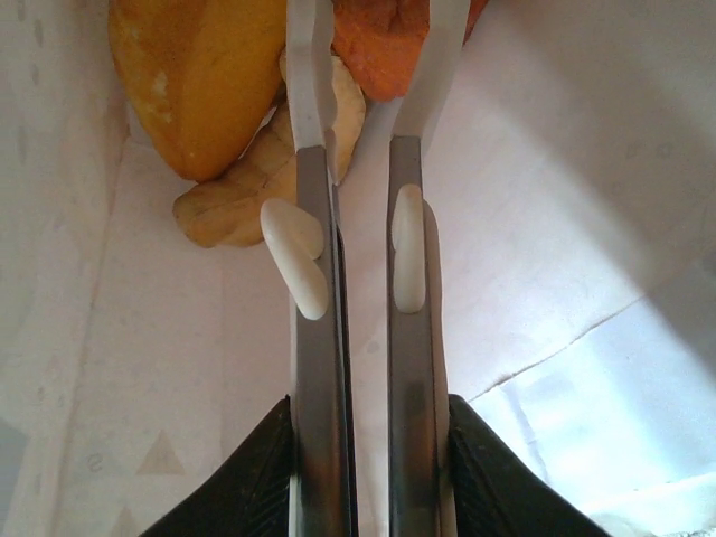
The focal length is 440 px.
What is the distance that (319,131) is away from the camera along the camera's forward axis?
9.9cm

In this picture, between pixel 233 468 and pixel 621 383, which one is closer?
pixel 233 468

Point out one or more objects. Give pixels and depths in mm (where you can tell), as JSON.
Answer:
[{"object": "pale croissant", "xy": [241, 201]}, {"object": "bag", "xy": [559, 224], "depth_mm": 187}, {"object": "golden bun", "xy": [207, 78]}]

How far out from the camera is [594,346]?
0.183 metres

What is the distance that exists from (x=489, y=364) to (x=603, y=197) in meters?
0.098

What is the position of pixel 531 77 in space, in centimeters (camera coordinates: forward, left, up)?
(18.5, -7.4, 8.3)

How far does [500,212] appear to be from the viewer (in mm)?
206

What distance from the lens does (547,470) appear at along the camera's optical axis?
208mm

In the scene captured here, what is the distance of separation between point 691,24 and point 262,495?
188mm

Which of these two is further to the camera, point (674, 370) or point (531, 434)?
point (531, 434)

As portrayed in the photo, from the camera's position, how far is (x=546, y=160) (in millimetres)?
186

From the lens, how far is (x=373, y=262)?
273mm

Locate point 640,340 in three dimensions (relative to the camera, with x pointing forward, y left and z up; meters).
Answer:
(0.170, -0.111, -0.027)

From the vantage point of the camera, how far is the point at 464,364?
0.236 m

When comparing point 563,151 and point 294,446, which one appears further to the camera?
point 563,151

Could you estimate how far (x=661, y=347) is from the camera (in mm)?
165

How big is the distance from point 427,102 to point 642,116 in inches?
4.47
